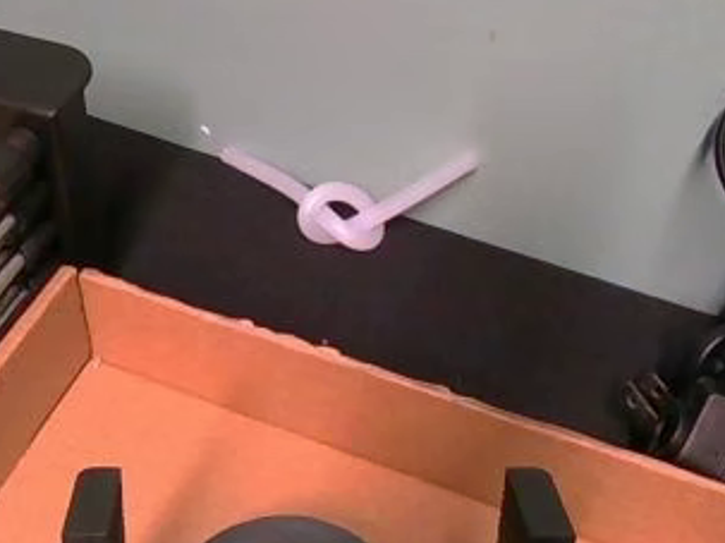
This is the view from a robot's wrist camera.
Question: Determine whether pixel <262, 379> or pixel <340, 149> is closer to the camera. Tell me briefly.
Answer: Between pixel <262, 379> and pixel <340, 149>, the one that comes first in depth is pixel <262, 379>.

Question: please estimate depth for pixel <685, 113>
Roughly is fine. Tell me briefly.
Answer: The distance between the lens and pixel <685, 113> is 0.28 metres.

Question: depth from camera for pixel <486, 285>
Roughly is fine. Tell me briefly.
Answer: From the viewpoint of this photo, pixel <486, 285> is 0.34 metres away.

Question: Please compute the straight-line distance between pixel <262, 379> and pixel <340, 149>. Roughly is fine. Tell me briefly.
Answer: The vector from pixel <262, 379> to pixel <340, 149> has a length of 0.11 metres.

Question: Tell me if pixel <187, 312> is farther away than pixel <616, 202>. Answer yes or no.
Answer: No.

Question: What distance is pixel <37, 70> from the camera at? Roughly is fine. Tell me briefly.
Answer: The distance from the camera to pixel <37, 70> is 0.26 metres.

